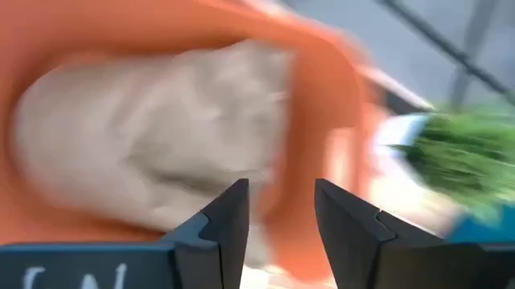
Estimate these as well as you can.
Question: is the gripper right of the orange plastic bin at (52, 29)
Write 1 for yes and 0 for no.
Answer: 1

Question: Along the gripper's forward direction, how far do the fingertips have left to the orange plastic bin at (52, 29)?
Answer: Around 11.9 cm forward.

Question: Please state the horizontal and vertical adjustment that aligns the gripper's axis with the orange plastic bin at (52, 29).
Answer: Move the gripper 16.9 cm left and 7.3 cm up.

